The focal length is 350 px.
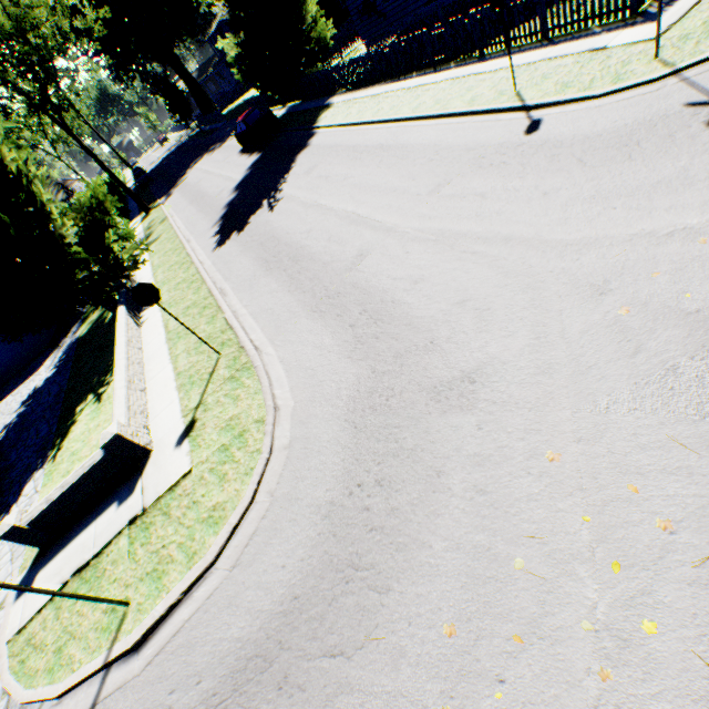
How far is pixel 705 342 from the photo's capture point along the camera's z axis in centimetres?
375

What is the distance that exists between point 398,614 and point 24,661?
6455 millimetres

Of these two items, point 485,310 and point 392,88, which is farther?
point 392,88

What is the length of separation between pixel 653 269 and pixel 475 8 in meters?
20.2

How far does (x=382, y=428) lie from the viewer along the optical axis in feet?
16.7

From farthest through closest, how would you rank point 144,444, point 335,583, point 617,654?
1. point 144,444
2. point 335,583
3. point 617,654

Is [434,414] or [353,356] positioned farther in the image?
[353,356]

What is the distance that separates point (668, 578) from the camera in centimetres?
286

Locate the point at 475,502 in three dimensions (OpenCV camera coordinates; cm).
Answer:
(133, 163, 390)

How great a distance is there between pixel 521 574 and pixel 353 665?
190 cm

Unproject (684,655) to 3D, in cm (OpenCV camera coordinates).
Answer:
(242, 220, 260)

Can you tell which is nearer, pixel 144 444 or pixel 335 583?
pixel 335 583

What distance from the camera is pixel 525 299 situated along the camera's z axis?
17.1ft

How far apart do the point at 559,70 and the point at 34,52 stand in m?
29.1

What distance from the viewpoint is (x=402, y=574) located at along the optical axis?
383 cm

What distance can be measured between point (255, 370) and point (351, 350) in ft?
7.53

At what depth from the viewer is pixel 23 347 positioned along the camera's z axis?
18016 millimetres

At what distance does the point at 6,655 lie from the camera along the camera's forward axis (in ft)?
19.5

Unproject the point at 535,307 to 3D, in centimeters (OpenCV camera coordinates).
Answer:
(258, -67, 505)

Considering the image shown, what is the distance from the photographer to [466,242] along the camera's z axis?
6699 mm

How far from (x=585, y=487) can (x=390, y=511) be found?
2.10 m

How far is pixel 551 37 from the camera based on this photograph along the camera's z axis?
10336mm

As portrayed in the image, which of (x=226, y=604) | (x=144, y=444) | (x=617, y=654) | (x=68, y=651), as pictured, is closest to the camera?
(x=617, y=654)
